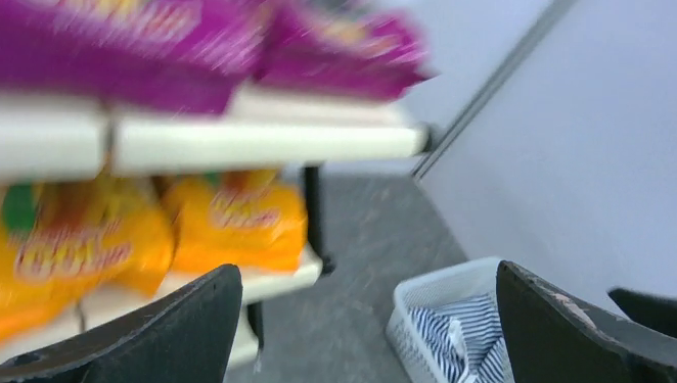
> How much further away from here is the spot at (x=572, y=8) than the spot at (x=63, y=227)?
The gap is 524 millimetres.
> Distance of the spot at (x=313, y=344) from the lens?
The spot at (x=313, y=344) sits about 693 millimetres away.
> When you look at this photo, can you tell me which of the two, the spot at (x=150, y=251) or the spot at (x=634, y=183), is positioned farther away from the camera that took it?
The more distant is the spot at (x=634, y=183).
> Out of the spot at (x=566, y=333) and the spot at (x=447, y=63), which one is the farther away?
The spot at (x=447, y=63) is the more distant one.
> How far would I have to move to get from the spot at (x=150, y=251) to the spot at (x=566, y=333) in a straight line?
They're about 320 millimetres apart.
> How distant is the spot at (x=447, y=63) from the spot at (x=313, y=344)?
Close to 618 millimetres.
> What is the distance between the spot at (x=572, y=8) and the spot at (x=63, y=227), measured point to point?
Around 936 millimetres, point to point.
